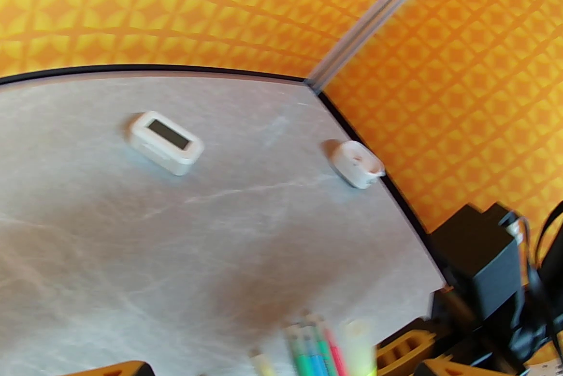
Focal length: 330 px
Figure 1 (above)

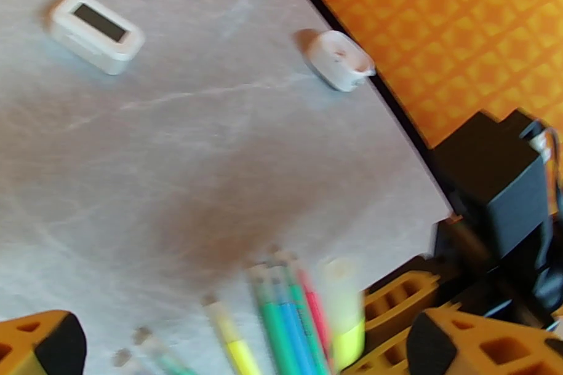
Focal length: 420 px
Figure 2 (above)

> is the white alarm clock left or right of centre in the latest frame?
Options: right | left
left
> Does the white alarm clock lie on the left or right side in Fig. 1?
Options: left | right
left
